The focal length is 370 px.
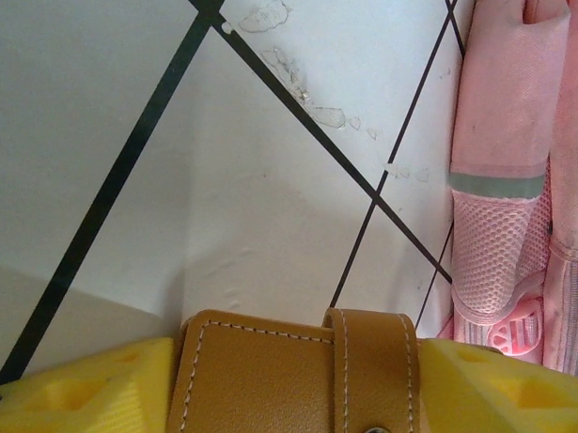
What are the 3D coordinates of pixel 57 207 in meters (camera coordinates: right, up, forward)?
(-0.044, 0.002, 0.071)

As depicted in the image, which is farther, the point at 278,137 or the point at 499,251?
the point at 499,251

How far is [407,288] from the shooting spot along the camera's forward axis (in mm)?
201

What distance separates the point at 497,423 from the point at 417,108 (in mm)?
140

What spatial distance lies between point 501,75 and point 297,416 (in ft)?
0.56

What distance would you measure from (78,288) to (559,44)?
8.03 inches

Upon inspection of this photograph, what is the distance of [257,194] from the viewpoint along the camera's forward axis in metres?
0.11

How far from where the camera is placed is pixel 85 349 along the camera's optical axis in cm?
7.9

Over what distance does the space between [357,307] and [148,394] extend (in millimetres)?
106

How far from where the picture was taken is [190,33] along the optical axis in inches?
3.28

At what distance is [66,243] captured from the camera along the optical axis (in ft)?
0.24

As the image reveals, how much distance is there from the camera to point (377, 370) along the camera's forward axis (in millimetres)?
88

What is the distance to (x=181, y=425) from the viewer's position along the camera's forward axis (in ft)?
0.27

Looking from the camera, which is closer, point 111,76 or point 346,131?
point 111,76

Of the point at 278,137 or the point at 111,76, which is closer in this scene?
the point at 111,76

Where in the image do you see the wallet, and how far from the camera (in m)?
[292, 378], 0.087 m

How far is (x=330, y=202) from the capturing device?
134 mm

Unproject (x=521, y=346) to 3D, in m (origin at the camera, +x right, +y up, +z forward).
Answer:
(0.148, -0.083, 0.234)
